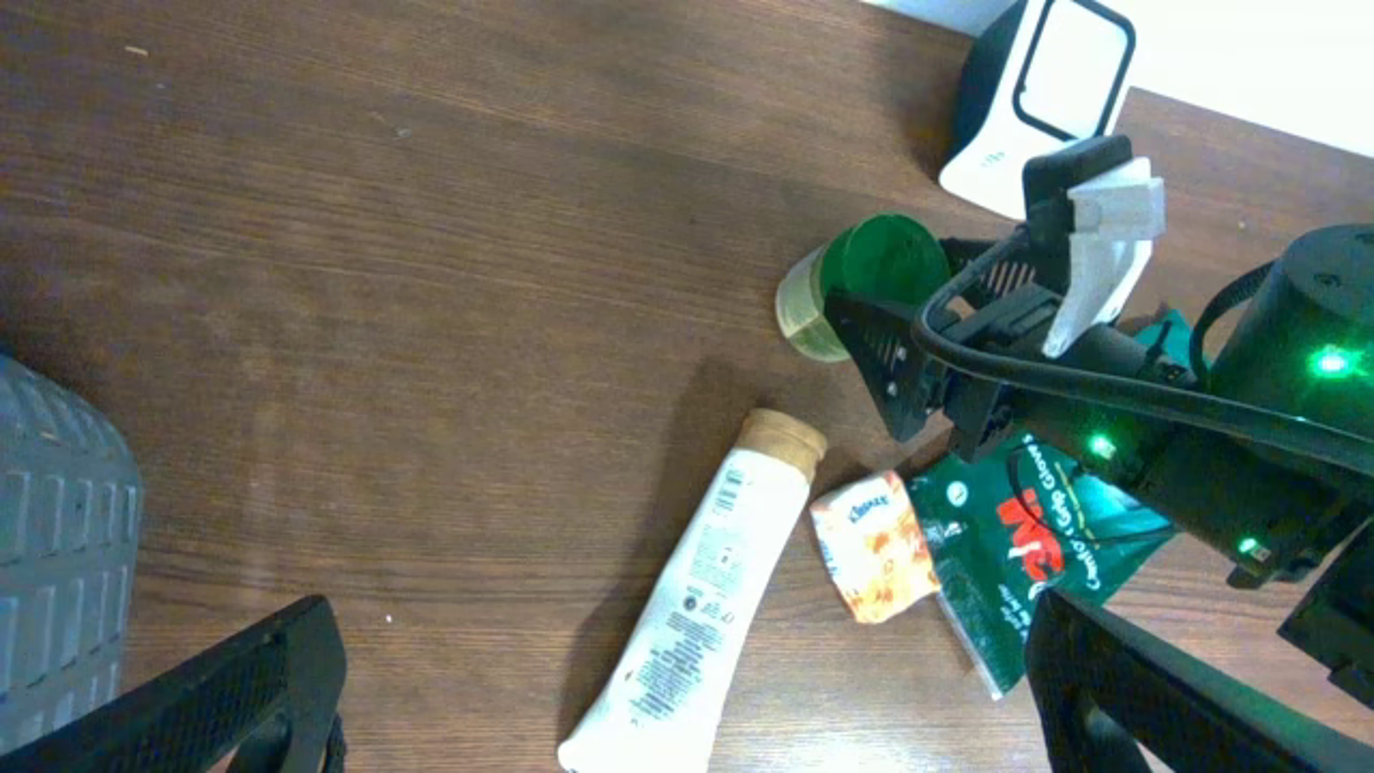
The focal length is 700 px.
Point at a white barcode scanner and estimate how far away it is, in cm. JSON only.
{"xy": [1046, 65], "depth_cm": 43.1}
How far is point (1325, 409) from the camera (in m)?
0.205
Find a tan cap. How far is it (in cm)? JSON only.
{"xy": [776, 436], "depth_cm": 37.2}
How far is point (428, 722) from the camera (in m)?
0.338
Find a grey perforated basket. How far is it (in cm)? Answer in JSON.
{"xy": [69, 473], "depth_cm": 22.3}
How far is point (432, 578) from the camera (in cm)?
34.9
